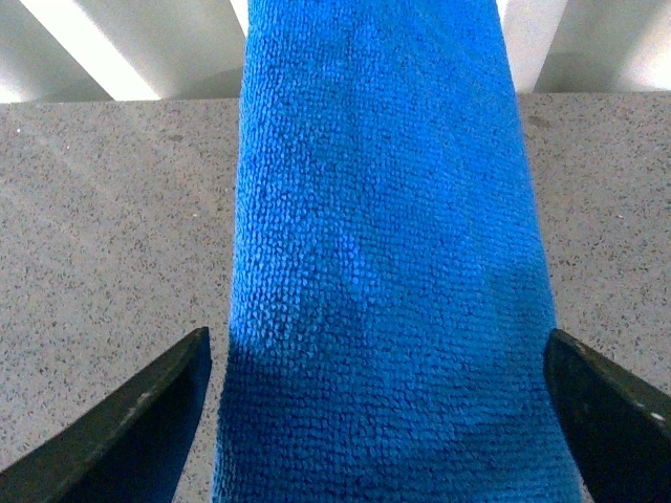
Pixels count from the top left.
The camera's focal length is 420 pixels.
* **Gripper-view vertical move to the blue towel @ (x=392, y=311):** up
